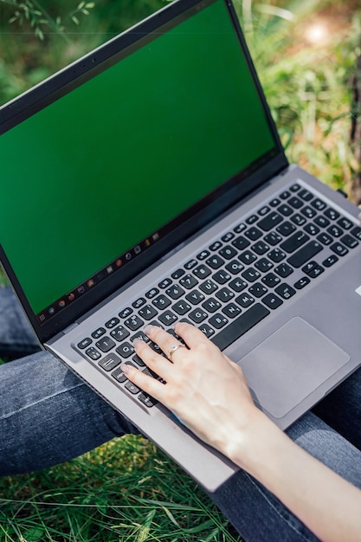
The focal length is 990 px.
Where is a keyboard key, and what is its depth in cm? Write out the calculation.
Pixel: (240, 325)
Opposite edges: (215, 344), (265, 307)
Size in the image = sqrt((265 - 215)^2 + (344 - 307)^2) = 62 px
Real size ≈ 7.0 cm
Depth = focal length * real size / size in the image = 990 * 7.0 / 62 = 111.8 cm
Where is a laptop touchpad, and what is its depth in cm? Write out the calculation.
Pixel: (290, 365)
Opposite edges: (253, 393), (327, 338)
Size in the image = sqrt((327 - 253)^2 + (393 - 338)^2) = 92 px
Real size ≈ 10.2 cm
Depth = focal length * real size / size in the image = 990 * 10.2 / 92 = 109.8 cm
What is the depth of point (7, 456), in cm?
115.4
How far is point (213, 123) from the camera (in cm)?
117.7
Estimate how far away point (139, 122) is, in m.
1.125
